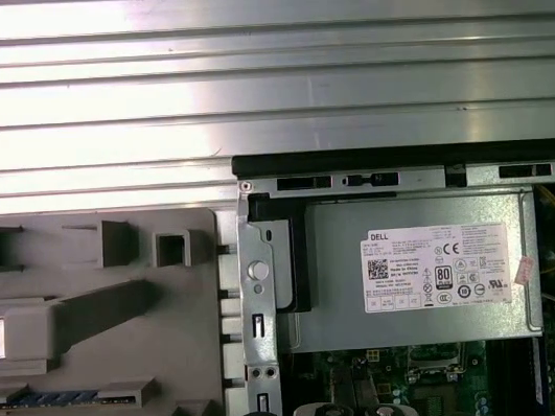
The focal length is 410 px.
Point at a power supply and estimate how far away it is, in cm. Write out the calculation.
Pixel: (411, 278)
Endpoints: (292, 266), (536, 249)
Span in pixels = √((536 − 292)² + (266 − 249)²) = 245 px
True span ≈ 12.8 cm
Depth = focal length × true span / span in pixels = 410 × 12.8 / 245 = 21.4 cm
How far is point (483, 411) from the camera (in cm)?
34.8
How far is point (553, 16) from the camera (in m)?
0.384
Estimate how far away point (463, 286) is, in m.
0.215
